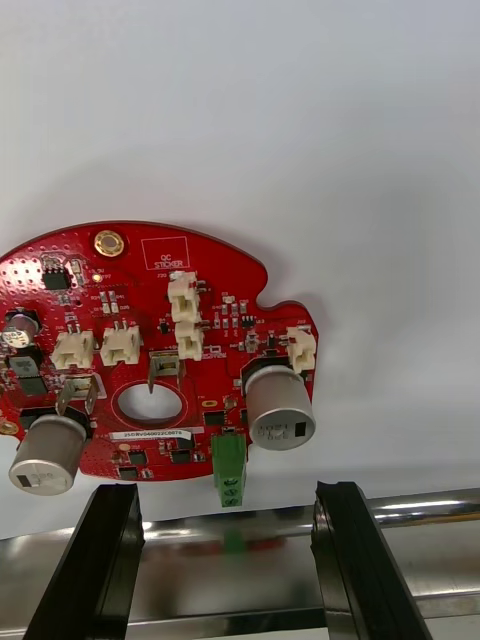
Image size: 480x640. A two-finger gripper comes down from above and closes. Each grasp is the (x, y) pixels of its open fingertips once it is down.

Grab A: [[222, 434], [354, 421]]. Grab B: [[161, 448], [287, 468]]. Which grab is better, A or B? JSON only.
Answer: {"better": "B", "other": "finger_hits_object"}

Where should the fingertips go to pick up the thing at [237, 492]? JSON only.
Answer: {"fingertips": [[177, 463], [281, 455]]}

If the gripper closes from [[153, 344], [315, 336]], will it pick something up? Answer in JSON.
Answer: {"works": false, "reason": "slips"}

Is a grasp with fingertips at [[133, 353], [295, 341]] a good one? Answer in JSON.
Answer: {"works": false, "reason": "slips"}

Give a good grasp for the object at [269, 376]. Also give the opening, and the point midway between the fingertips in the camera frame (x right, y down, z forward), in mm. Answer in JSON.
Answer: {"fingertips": [[201, 378], [349, 375]], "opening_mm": 38, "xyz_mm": [12, 17, 100]}

